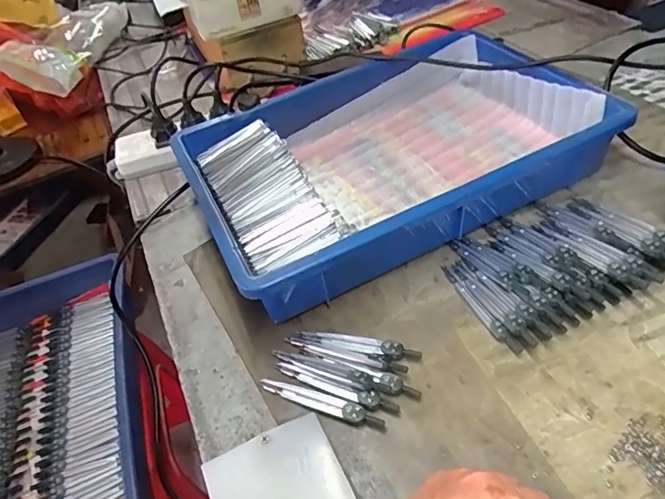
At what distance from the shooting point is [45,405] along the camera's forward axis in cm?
59.8

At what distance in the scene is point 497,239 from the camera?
0.48m

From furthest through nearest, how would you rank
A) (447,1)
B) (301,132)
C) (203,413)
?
1. (447,1)
2. (301,132)
3. (203,413)

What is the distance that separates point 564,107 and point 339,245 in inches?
12.73

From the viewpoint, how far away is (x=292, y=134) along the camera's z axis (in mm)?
615

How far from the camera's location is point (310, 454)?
36.2cm

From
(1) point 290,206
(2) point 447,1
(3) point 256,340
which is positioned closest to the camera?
(3) point 256,340

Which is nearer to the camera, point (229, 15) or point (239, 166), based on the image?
point (239, 166)

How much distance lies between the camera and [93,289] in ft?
2.32

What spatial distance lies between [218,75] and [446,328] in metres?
0.47

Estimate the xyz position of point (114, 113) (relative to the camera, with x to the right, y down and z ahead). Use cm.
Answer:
(-35.0, -21.9, 78.4)

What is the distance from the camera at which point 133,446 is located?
55.7 centimetres

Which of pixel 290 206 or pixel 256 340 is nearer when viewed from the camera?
pixel 256 340

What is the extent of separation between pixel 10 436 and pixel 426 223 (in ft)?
1.80

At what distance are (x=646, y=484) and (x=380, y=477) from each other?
176 millimetres

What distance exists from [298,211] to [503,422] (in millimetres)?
265

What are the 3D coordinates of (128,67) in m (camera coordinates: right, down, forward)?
(-0.356, -0.318, 0.852)

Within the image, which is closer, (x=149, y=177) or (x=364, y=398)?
(x=364, y=398)

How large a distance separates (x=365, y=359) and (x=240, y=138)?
29.8cm

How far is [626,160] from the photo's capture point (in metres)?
0.54

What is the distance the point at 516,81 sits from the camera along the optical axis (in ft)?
1.92

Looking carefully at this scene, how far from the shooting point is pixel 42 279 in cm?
67.6

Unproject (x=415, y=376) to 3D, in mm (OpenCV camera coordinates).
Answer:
(68, 104, 400)
